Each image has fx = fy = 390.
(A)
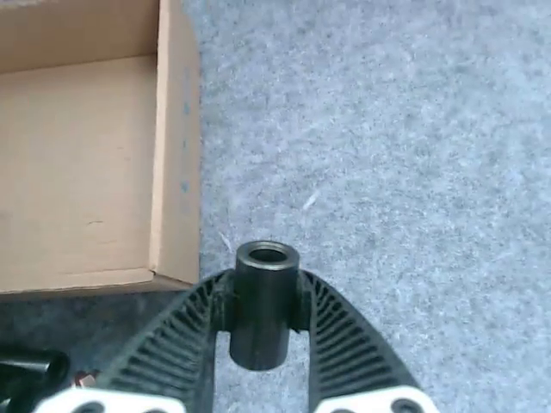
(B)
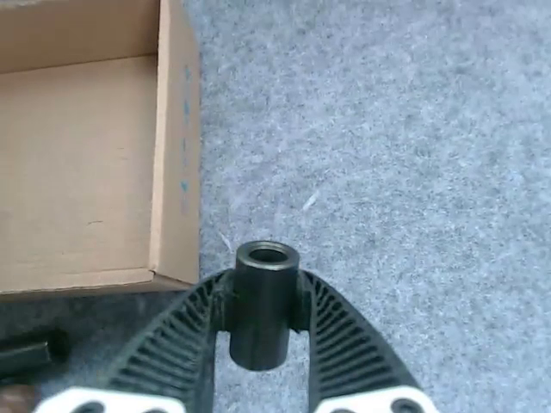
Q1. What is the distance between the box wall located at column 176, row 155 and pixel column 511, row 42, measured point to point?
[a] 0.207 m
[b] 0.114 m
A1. [a]

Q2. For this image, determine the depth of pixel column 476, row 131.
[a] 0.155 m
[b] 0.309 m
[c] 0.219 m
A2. [c]

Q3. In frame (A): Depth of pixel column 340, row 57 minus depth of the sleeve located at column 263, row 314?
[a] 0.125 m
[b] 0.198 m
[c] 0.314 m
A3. [a]

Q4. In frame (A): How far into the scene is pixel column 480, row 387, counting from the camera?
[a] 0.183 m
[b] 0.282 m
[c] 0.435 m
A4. [a]

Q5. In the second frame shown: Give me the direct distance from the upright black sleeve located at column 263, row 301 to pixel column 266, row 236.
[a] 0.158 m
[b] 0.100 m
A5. [b]

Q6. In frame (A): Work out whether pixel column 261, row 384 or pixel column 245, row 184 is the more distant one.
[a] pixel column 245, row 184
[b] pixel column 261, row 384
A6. [a]

